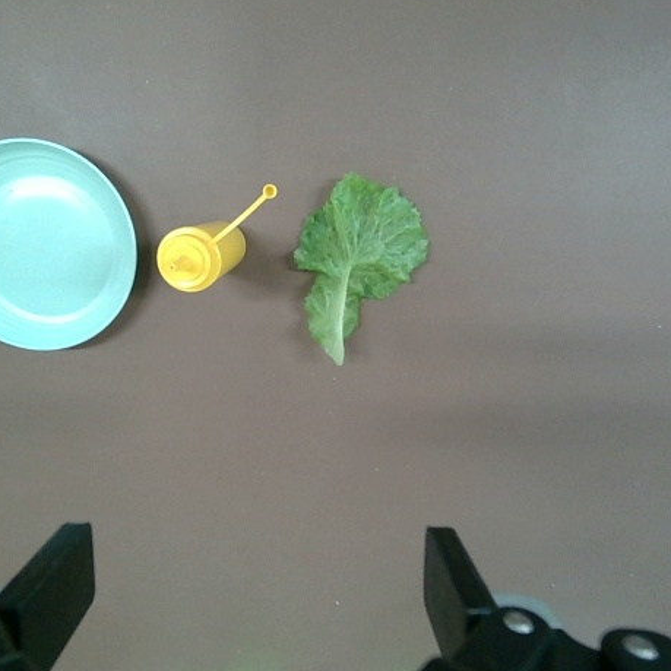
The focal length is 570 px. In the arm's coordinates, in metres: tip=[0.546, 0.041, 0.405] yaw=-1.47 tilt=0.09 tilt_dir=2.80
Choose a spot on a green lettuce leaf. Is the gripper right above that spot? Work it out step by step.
Green lettuce leaf: pixel (357, 252)
Spot straight below the gripper: (303, 312)
Offset right in the image ≈ 0.051 m
Offset up in the image ≈ 0.060 m
Image right, in the arm's axes = (cos(yaw), sin(yaw)) = (cos(-1.47), sin(-1.47)) = (0.101, -0.995)
Image up, in the arm's axes = (-sin(yaw), cos(yaw)) = (0.995, 0.101)
Move = offset right * image right + offset up * image up = 0.051 * (0.101, -0.995) + 0.060 * (0.995, 0.101) = (0.065, -0.045) m
Target = tip + move = (0.546, 0.041) + (0.065, -0.045) = (0.611, -0.004) m
Length of the move = sqrt(0.065^2 + (-0.045)^2) = 0.079 m
Lined up (within 0.02 m)? 0.079 >= 0.02, so no
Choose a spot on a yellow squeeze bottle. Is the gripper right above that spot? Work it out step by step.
Yellow squeeze bottle: pixel (199, 256)
Spot straight below the gripper: (303, 312)
Offset right in the image ≈ -0.069 m
Offset up in the image ≈ 0.066 m
Image right, in the arm's axes = (cos(yaw), sin(yaw)) = (cos(-1.47), sin(-1.47)) = (0.101, -0.995)
Image up, in the arm's axes = (-sin(yaw), cos(yaw)) = (0.995, 0.101)
Move = offset right * image right + offset up * image up = -0.069 * (0.101, -0.995) + 0.066 * (0.995, 0.101) = (0.059, 0.075) m
Target = tip + move = (0.546, 0.041) + (0.059, 0.075) = (0.605, 0.116) m
Length of the move = sqrt(0.059^2 + 0.075^2) = 0.095 m
Lined up (within 0.02 m)? 0.095 >= 0.02, so no
